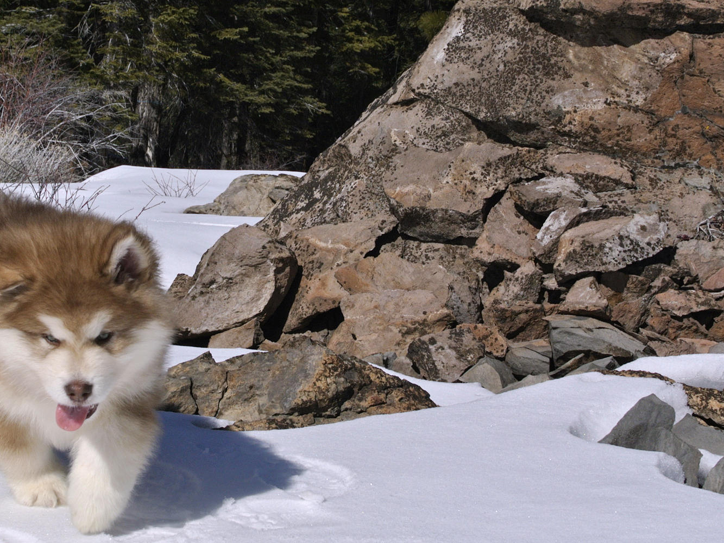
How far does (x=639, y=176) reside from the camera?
6.52m

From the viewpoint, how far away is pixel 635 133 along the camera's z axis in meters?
6.63

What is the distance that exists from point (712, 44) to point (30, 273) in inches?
227

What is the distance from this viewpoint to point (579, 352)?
5.39 meters

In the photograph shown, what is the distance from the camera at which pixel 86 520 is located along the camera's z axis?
244 centimetres

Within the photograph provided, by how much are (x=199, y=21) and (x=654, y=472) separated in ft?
70.1

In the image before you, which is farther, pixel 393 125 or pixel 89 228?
pixel 393 125

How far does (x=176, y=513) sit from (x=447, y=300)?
3.49m

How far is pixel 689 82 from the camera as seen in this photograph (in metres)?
6.71

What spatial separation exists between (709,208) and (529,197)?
1.25 metres

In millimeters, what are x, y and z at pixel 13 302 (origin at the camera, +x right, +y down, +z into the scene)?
(-967, 87, 2397)

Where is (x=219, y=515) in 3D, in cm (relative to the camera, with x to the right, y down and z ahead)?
(-44, 75, 272)

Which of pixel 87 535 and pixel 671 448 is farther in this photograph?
pixel 671 448

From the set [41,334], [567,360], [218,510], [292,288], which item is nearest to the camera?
[41,334]

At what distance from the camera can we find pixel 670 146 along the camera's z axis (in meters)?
6.63

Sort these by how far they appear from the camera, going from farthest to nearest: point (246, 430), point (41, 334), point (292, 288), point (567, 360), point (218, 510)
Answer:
point (292, 288), point (567, 360), point (246, 430), point (218, 510), point (41, 334)

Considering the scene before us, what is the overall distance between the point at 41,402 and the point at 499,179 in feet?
15.1

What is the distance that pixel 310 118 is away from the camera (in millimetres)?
26398

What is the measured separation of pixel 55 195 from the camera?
8489mm

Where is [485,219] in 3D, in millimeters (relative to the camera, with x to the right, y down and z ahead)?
(883, -375, 6498)

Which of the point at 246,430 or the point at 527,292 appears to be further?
the point at 527,292

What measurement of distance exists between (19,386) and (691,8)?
579cm

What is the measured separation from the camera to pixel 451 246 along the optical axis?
655 cm
